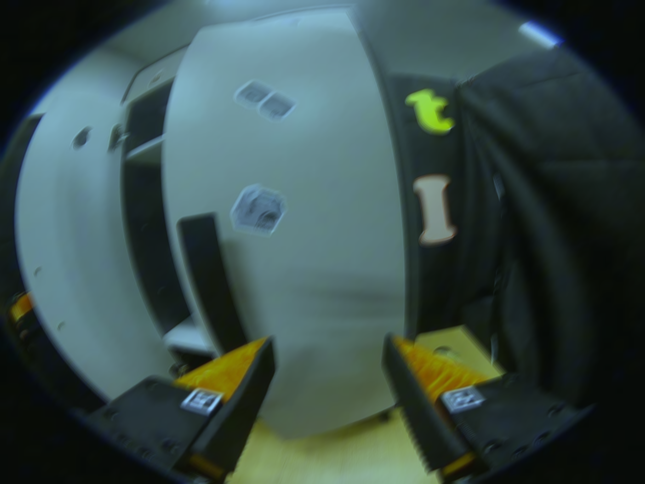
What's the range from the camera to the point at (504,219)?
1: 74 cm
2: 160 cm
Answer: 1
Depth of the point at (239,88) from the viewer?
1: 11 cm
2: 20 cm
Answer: 2
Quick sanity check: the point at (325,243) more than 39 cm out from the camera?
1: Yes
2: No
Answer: 2
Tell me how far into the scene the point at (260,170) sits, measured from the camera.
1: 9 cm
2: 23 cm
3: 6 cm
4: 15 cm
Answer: 2
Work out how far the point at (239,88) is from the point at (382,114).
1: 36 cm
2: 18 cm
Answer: 2
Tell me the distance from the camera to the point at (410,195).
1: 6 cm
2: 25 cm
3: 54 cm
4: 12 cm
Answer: 2
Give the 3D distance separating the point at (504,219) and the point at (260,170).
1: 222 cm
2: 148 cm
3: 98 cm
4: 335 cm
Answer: 3
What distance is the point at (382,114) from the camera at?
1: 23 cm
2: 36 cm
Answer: 1
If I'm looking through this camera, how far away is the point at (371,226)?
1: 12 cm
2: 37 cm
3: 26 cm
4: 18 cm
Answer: 3
